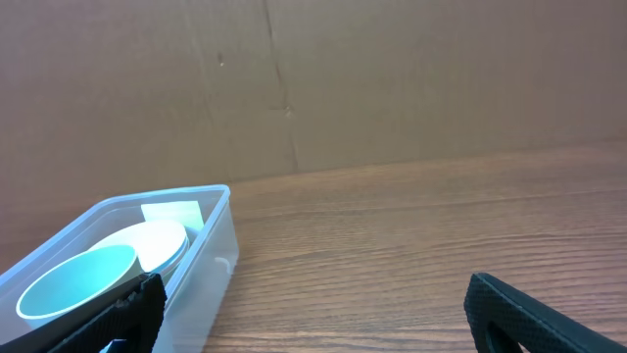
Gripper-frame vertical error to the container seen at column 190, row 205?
Down 13.8 centimeters
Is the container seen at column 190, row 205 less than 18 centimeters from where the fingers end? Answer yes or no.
No
